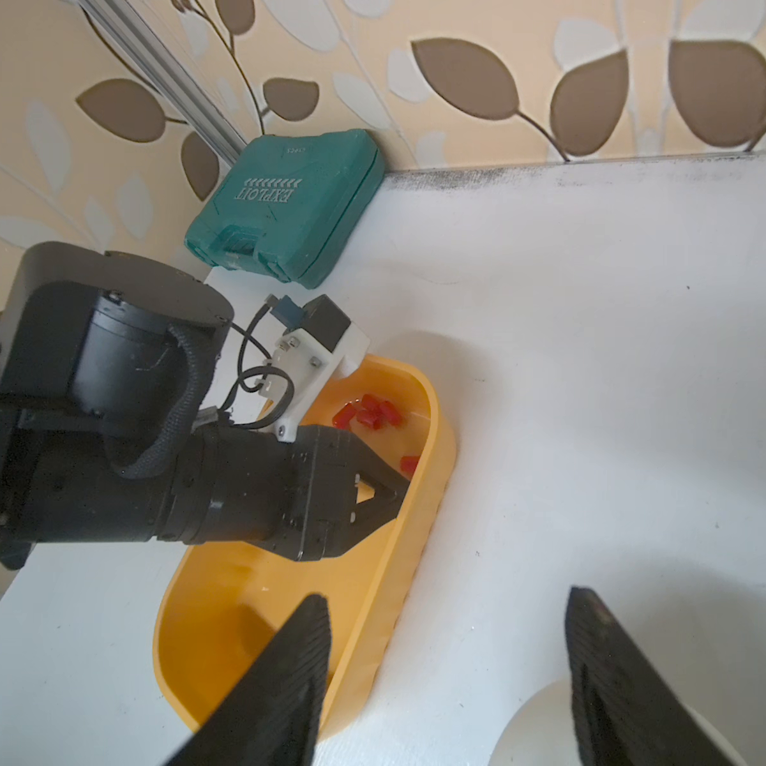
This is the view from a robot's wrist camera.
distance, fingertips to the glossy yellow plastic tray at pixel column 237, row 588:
32.4 cm
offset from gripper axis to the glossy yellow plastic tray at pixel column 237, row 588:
16.9 cm to the left / 21.4 cm down
